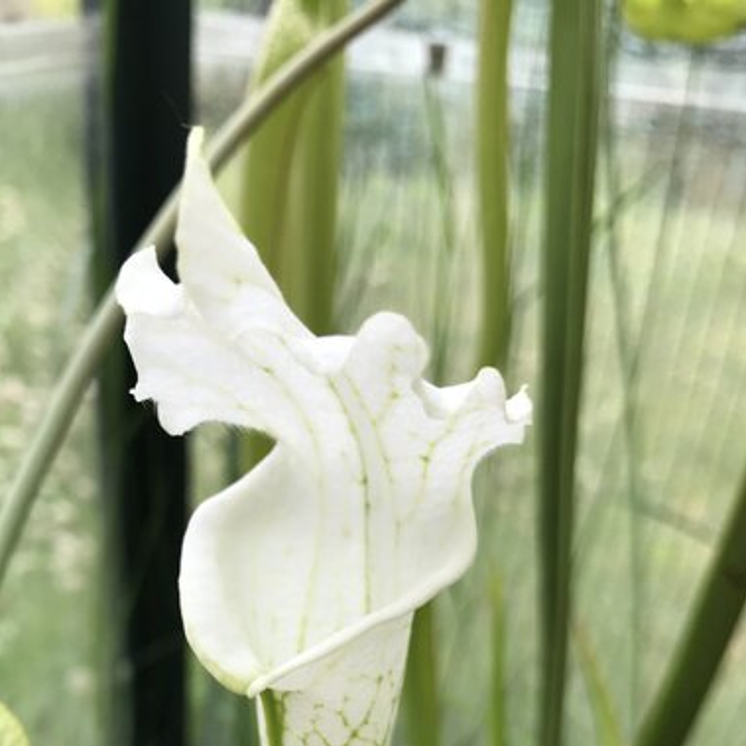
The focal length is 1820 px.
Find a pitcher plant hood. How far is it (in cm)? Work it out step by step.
Pixel: (325, 461)
Opposite edges: (191, 134), (373, 626)
Size in pixels = sqrt((373 - 191)**2 + (626 - 134)**2) = 525 px
Real size ~ 10.1 cm
Distance from the camera = focal length * real size / size in pixels = 1820 * 10.1 / 525 = 35.0 cm
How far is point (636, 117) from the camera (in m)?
0.626
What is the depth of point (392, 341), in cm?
33.7
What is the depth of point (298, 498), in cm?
36.2
